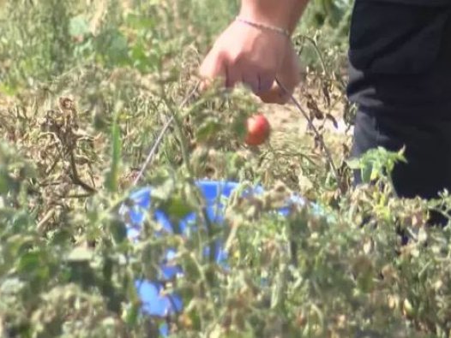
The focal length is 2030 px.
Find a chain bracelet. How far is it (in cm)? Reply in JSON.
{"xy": [264, 26], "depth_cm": 261.4}
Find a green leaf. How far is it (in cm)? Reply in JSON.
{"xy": [115, 155], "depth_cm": 204.0}
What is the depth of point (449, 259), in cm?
217.7
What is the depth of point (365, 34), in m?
2.909
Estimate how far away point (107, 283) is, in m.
1.988
